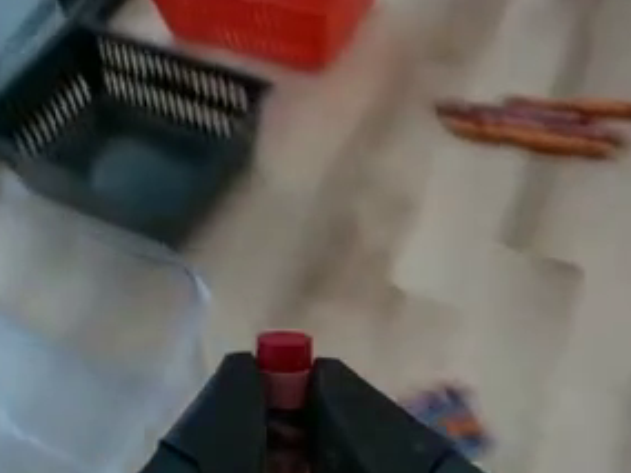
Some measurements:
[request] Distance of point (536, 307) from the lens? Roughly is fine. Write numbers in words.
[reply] thirty-seven centimetres
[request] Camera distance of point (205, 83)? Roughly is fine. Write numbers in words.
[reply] forty-three centimetres
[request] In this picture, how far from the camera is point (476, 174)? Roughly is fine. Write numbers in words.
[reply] forty-three centimetres
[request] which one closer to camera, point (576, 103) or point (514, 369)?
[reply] point (514, 369)
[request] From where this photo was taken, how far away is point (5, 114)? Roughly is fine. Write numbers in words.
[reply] forty-two centimetres
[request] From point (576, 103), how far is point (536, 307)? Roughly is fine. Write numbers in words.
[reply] fourteen centimetres
